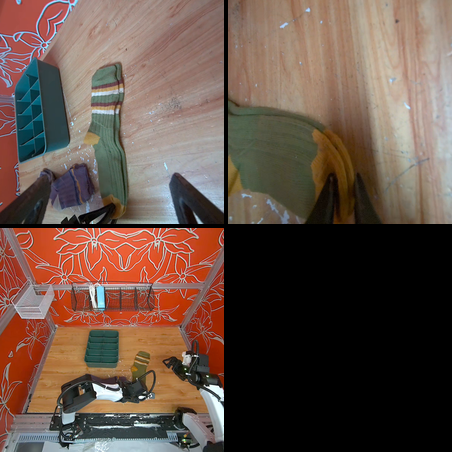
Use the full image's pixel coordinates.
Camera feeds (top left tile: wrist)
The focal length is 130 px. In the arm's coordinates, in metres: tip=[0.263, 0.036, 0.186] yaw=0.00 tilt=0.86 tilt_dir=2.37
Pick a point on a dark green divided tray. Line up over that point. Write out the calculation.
Dark green divided tray: pixel (52, 108)
Where the gripper would land: (170, 145)
Error right in the picture ≈ -0.332 m
Error up in the picture ≈ 0.079 m
Picture right, in the arm's axes = (cos(yaw), sin(yaw)) = (cos(0.00), sin(0.00)) = (1.000, 0.000)
Picture up, in the arm's axes = (-sin(yaw), cos(yaw)) = (0.000, 1.000)
Move = error right × picture right + error up × picture up = -0.332 × (1.000, 0.000) + 0.079 × (0.000, 1.000) = (-0.332, 0.079) m
New position = tip + move = (0.263, 0.036) + (-0.332, 0.079) = (-0.069, 0.115) m
Length of the move = √((-0.332)² + 0.079²) = 0.341 m
Lined up already (within 0.02 m)? 0.341 ≥ 0.02, so no
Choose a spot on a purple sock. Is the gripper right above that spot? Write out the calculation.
Purple sock: pixel (71, 188)
Where the gripper would land: (170, 145)
Error right in the picture ≈ -0.282 m
Error up in the picture ≈ -0.148 m
Picture right, in the arm's axes = (cos(yaw), sin(yaw)) = (cos(0.00), sin(0.00)) = (1.000, 0.000)
Picture up, in the arm's axes = (-sin(yaw), cos(yaw)) = (0.000, 1.000)
Move = error right × picture right + error up × picture up = -0.282 × (1.000, 0.000) + (-0.148) × (0.000, 1.000) = (-0.282, -0.148) m
New position = tip + move = (0.263, 0.036) + (-0.282, -0.148) = (-0.019, -0.112) m
Length of the move = √((-0.282)² + (-0.148)²) = 0.318 m
Lined up (within 0.02 m)? 0.318 ≥ 0.02, so no
